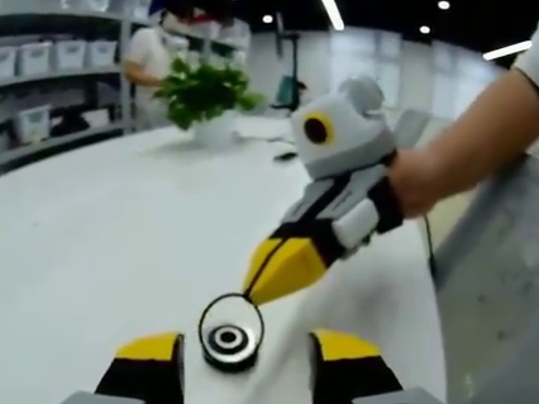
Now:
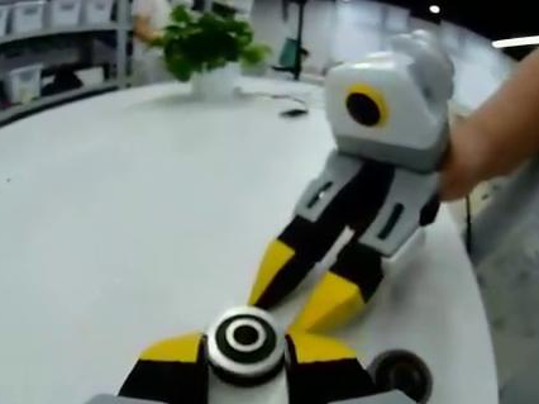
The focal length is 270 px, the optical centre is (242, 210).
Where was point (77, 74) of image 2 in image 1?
[84, 115]
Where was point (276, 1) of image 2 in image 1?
[271, 38]
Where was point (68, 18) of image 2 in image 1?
[74, 61]
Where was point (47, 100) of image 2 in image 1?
[57, 141]
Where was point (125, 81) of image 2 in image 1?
[130, 124]
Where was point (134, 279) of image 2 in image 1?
[151, 301]
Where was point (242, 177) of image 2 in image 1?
[235, 221]
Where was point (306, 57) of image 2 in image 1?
[304, 91]
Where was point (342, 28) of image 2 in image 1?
[337, 58]
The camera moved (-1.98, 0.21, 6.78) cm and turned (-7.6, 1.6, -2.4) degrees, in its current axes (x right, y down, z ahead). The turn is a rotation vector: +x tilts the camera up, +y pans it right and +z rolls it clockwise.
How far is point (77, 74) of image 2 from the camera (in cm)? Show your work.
In image 1: (84, 115)
Lens distortion: too large to triangulate
Depth ≈ 185.9 cm
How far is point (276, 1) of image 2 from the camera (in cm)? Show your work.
In image 1: (271, 38)
Lens distortion: too large to triangulate
Depth ≈ 399.8 cm
